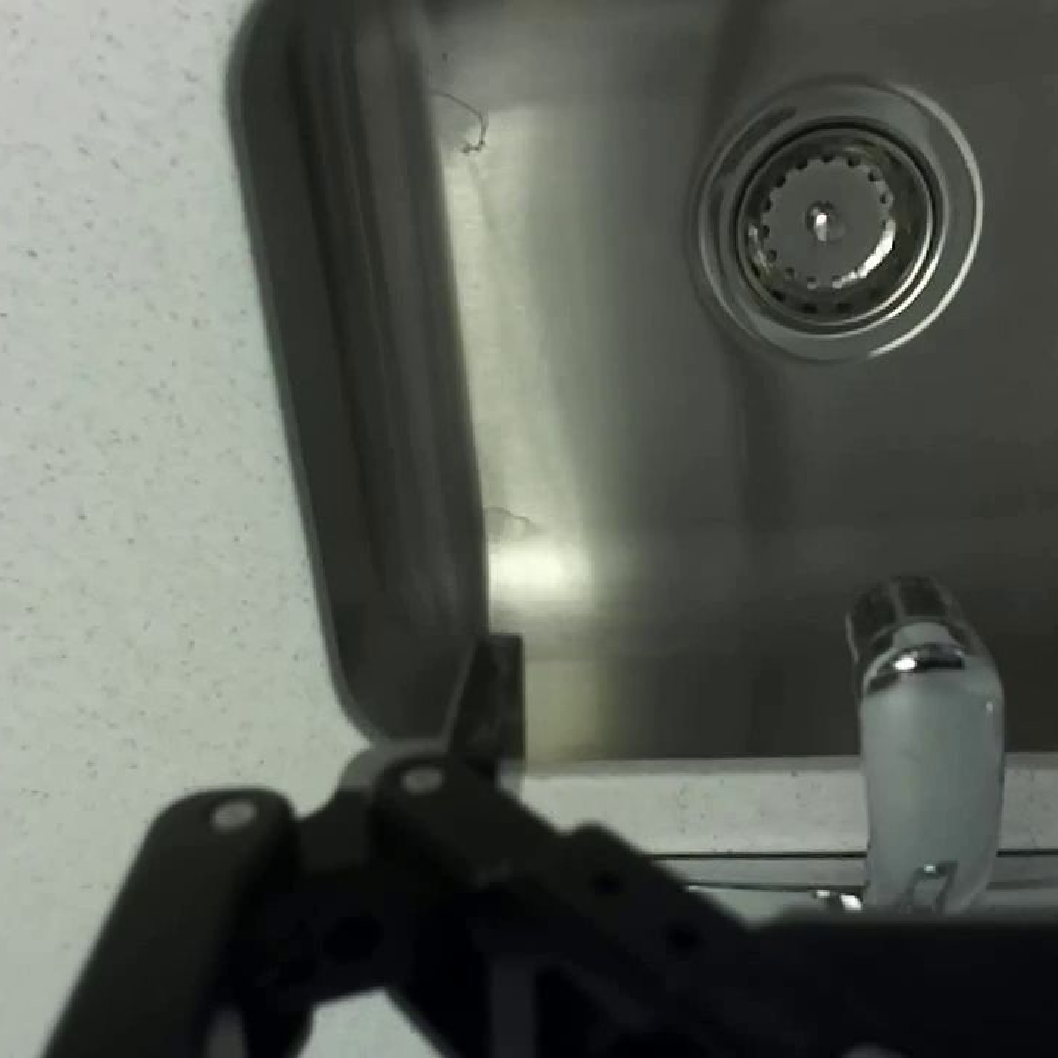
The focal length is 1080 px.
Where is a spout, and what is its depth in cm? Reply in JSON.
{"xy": [932, 733], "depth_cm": 19.0}
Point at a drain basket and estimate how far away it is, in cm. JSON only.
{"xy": [829, 222], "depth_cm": 45.7}
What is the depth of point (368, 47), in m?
0.394
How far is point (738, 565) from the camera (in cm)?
50.9
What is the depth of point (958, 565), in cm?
50.0
